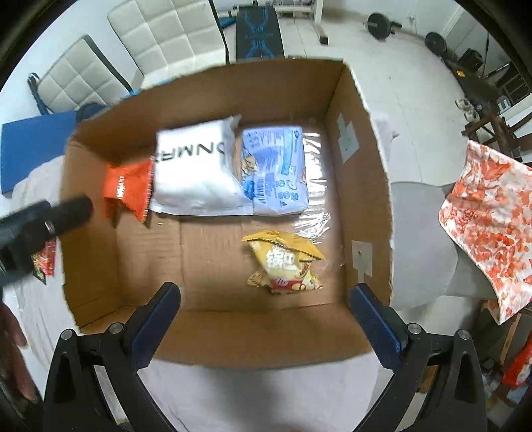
**Question:** teleop here, will the blue pack near (276, 173) fit between the pads at 4.1 centimetres open?
**Answer:** nope

**Question:** I'm trying to figure out if the open cardboard box or the white soft pack near (195, 171) is closer to the camera. Which?
**Answer:** Between the white soft pack near (195, 171) and the open cardboard box, the nearer to the camera turns out to be the open cardboard box.

**Question:** The orange snack bag near (128, 188) and the yellow snack bag near (286, 263): which one is nearer to the camera?
**Answer:** Looking at the orange snack bag near (128, 188) and the yellow snack bag near (286, 263), the camera sits closer to the yellow snack bag.

